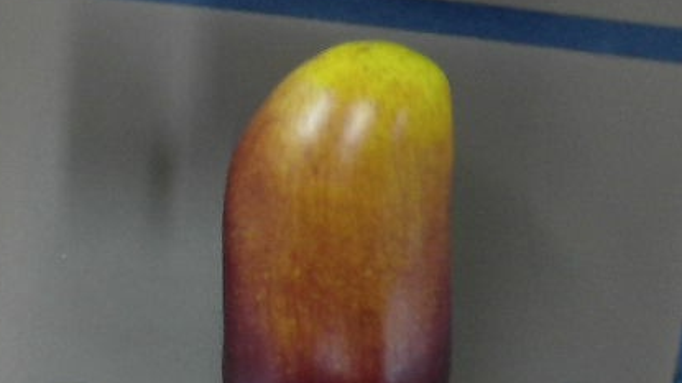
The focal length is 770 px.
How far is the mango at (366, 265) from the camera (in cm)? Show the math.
Real size ≈ 5.5 cm
Endpoints: (224, 262), (449, 268)
Size in the image = √((449 − 224)² + (268 − 262)²) = 225 px
Depth = focal length × real size / size in the image = 770 × 5.5 / 225 = 18.8 cm
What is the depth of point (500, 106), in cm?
22.5
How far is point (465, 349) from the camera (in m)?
0.237
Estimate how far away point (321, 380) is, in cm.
18.1
